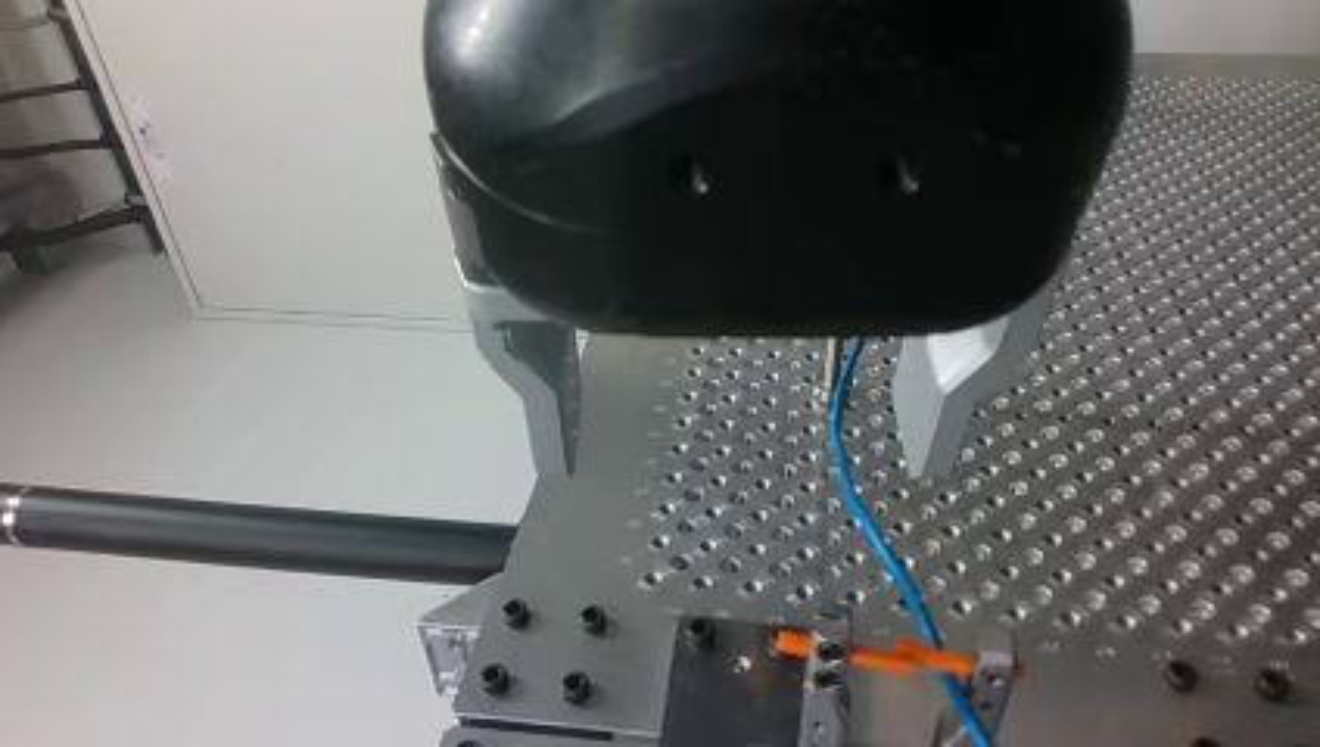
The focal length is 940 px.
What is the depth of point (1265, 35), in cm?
118.7
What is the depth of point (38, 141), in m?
1.83
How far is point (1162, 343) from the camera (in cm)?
49.6
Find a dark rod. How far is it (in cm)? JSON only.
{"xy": [303, 540], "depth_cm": 44.5}
